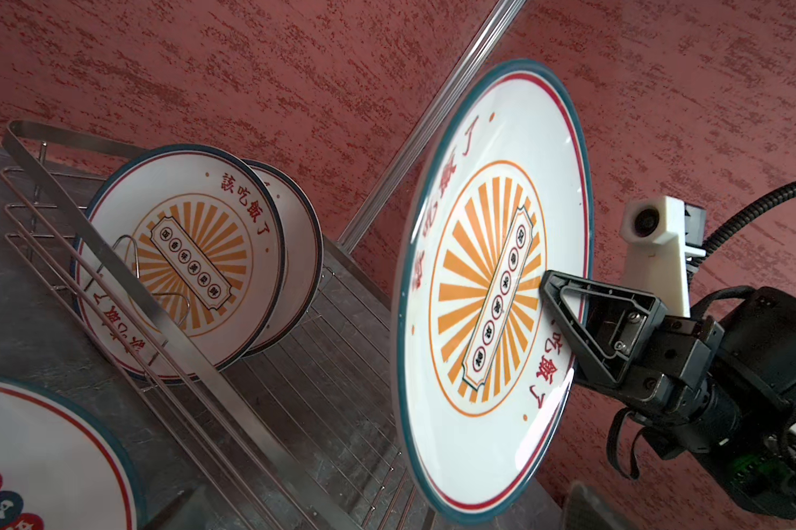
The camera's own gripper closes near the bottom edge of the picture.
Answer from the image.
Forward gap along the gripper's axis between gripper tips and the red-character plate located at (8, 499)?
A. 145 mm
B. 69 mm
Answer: B. 69 mm
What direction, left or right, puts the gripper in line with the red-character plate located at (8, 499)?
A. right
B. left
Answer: B. left
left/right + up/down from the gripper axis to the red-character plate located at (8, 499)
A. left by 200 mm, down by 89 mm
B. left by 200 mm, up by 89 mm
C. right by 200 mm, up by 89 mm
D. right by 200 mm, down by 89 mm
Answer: A. left by 200 mm, down by 89 mm
